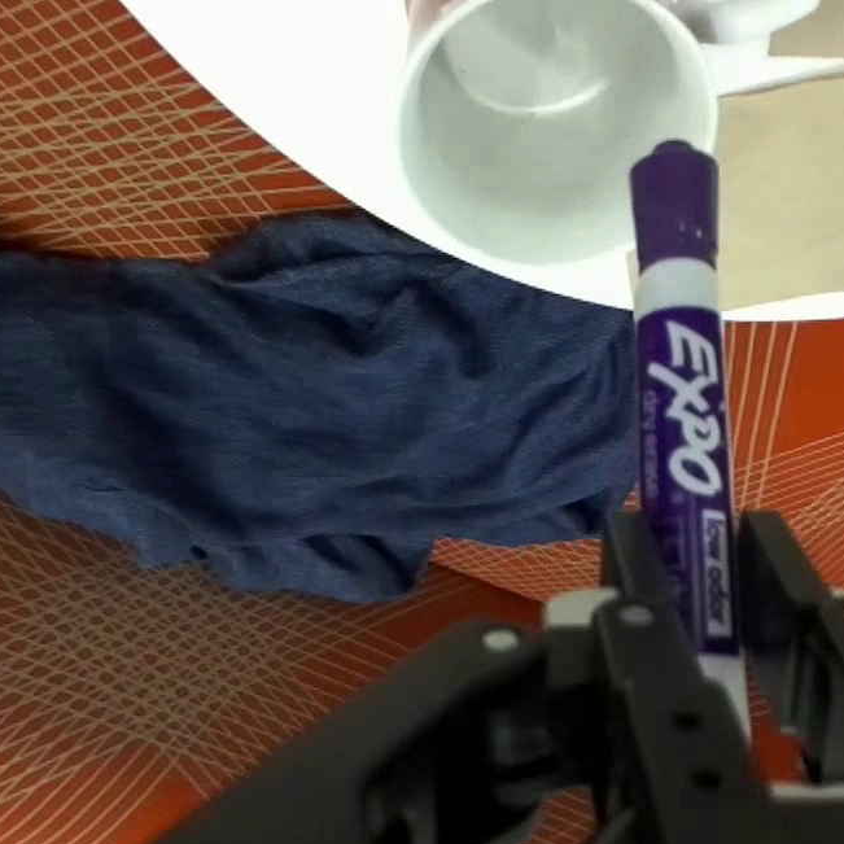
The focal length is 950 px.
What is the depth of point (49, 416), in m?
0.704
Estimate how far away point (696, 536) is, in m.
0.163
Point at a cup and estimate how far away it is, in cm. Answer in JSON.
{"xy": [547, 82], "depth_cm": 33.7}
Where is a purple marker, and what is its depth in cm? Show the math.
Position in the image: (681, 412)
Edges: (639, 438), (727, 433)
Size in pixels = √((727 - 639)² + (438 - 433)²) = 88 px
Real size ≈ 1.6 cm
Depth = focal length · real size / size in pixels = 950 · 1.6 / 88 = 17.3 cm
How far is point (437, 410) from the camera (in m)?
0.789
